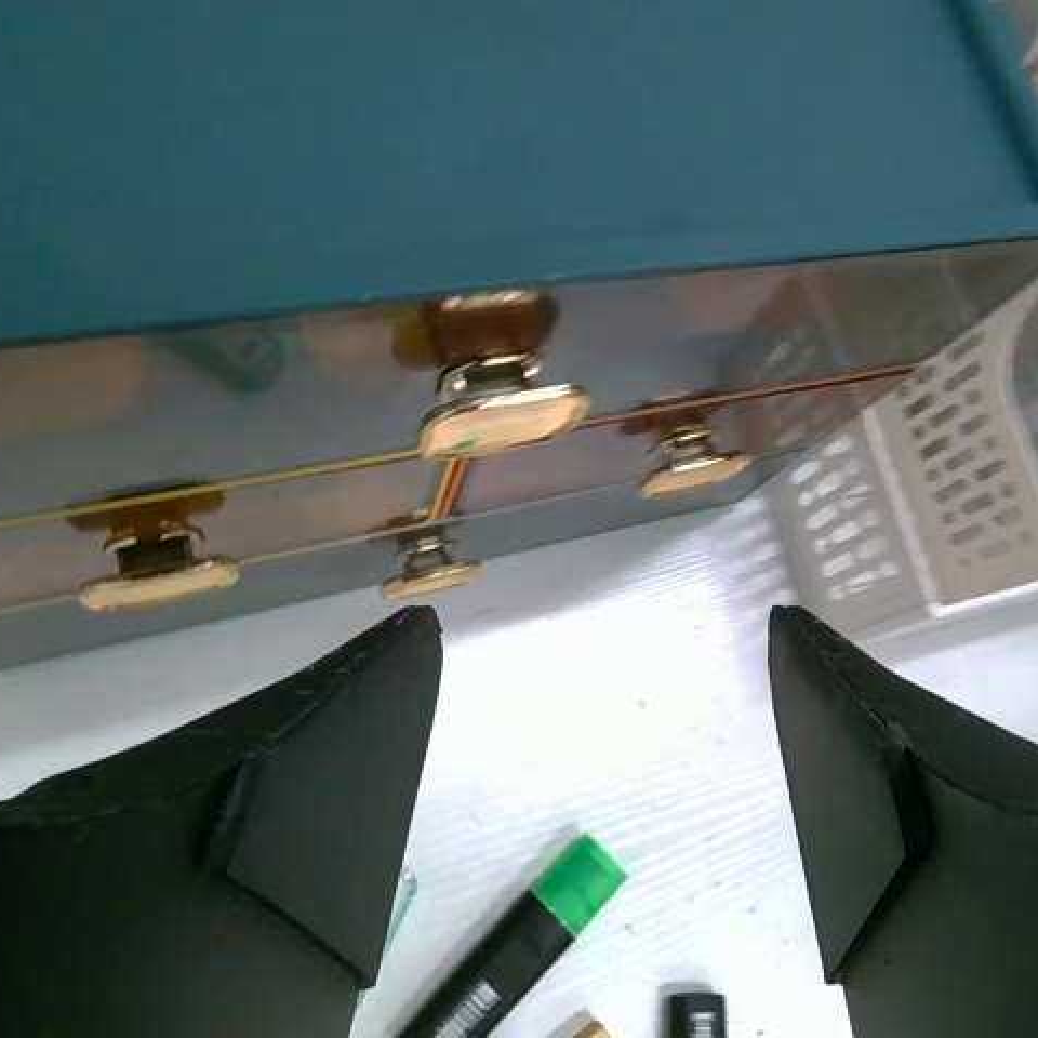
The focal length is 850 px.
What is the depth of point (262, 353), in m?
0.157
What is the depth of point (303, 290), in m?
0.148
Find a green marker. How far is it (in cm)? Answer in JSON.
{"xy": [565, 898], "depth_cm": 33.8}
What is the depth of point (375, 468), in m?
0.229
